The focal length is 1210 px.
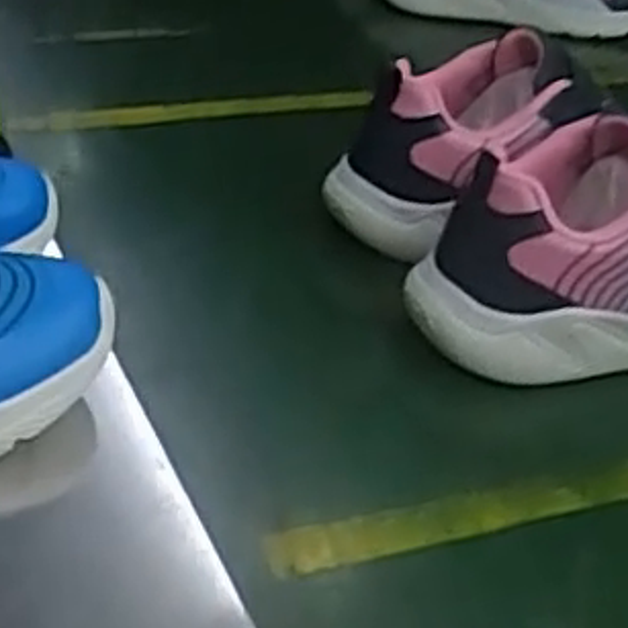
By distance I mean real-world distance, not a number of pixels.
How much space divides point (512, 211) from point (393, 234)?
0.322 feet

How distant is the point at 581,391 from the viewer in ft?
1.849

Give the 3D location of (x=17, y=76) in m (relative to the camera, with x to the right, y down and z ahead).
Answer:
(-0.203, -0.162, 0.809)

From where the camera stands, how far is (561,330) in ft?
1.757

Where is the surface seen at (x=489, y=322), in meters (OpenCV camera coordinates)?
(0.074, 0.002, 0.535)

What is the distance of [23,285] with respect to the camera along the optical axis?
0.433 m

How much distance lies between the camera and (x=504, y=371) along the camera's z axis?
21.54 inches

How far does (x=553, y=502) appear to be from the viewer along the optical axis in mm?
493

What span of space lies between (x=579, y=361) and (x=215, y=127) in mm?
281

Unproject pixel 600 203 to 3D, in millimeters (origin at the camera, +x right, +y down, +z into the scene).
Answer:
(126, -50, 559)

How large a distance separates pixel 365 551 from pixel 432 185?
0.207 meters

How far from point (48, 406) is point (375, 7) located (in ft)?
2.139

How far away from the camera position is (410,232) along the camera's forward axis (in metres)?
0.605

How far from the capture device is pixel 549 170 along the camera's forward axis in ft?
1.895

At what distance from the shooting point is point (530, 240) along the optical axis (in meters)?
0.521

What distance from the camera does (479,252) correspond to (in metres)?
0.530
